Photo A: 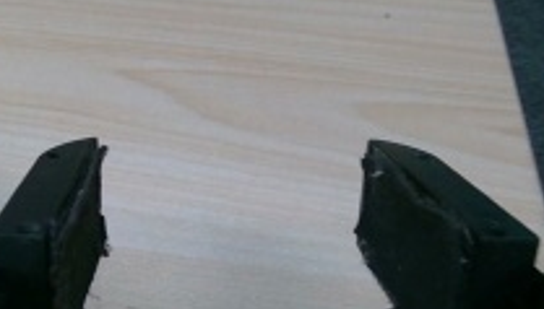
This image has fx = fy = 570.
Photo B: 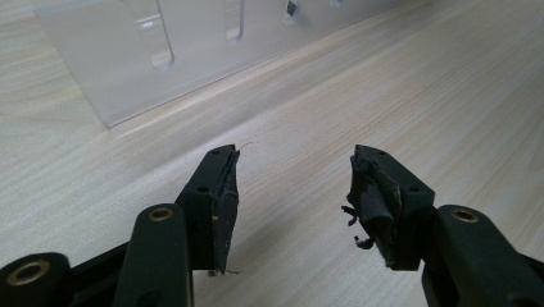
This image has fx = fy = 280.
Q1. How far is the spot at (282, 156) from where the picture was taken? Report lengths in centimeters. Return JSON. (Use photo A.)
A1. {"result_cm": 19.2}

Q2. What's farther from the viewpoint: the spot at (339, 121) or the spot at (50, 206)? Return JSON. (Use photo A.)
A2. {"result": "spot at (339, 121)"}

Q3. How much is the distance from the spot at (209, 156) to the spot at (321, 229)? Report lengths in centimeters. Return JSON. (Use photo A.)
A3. {"result_cm": 4.3}

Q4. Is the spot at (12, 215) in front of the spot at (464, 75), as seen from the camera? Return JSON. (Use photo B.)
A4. {"result": true}

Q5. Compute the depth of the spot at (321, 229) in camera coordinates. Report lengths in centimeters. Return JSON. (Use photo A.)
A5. {"result_cm": 17.9}

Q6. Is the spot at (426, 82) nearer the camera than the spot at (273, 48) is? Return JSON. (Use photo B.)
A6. {"result": false}

